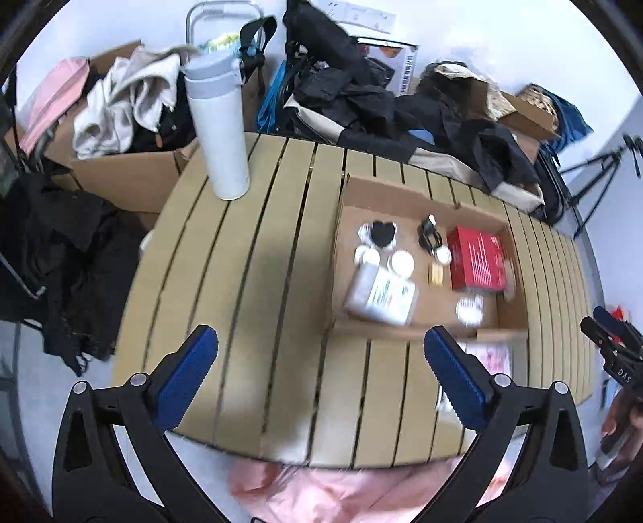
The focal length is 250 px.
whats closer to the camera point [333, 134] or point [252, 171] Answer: point [252, 171]
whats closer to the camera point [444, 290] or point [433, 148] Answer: point [444, 290]
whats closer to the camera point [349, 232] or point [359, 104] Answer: point [349, 232]
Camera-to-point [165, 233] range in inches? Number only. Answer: 13.0
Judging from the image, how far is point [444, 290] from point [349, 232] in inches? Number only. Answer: 6.9
